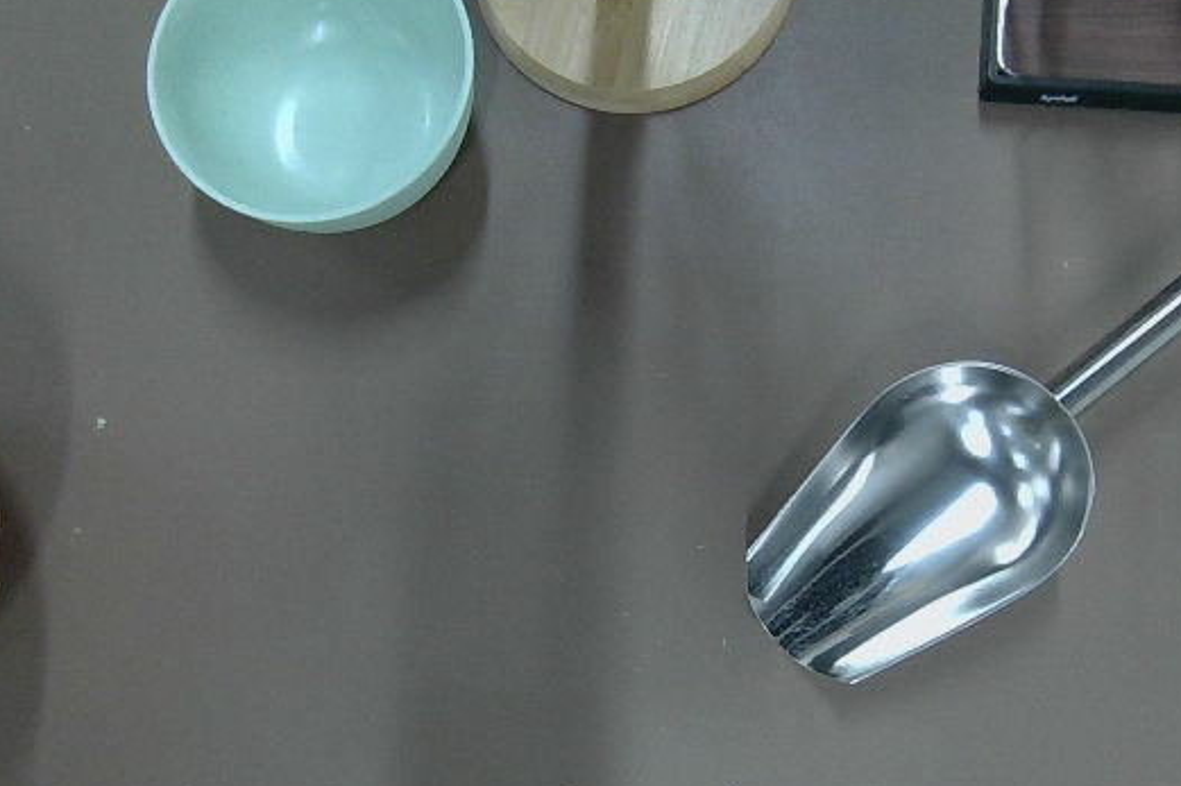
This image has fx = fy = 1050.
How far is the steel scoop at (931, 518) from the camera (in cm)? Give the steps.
Actual size ≈ 19.9 cm
Edges: (793, 656), (1144, 306)
Size in the image = sqrt((1144 - 793)^2 + (656 - 306)^2) = 496 px
Depth = focal length * actual size / size in the image = 1050 * 19.9 / 496 = 42.1 cm
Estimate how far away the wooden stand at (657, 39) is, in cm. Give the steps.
Actual size ≈ 12.5 cm
Edges: (497, 39), (771, 39)
Size in the image = 771 - 497 = 274 px
Depth = focal length * actual size / size in the image = 1050 * 12.5 / 274 = 47.9 cm
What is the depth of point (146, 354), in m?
0.474
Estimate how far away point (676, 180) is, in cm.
47.5
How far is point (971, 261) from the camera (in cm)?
46.6
